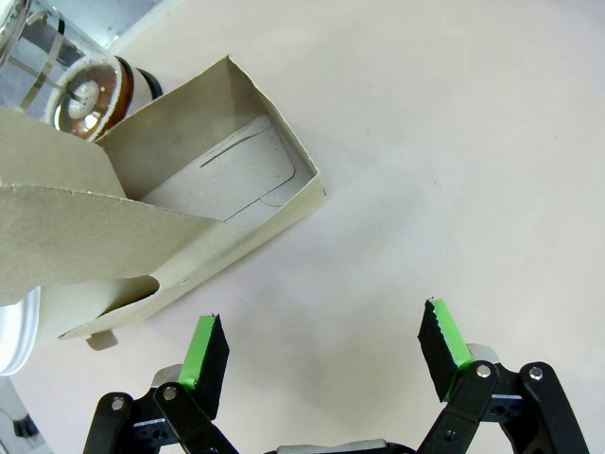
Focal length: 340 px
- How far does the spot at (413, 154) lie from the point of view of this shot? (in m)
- 0.233 metres
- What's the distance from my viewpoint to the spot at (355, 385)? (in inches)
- 9.0 inches
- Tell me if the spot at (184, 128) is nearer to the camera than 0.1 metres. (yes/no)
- no
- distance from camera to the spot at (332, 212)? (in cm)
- 23.9 centimetres
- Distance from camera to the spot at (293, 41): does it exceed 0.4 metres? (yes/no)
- no
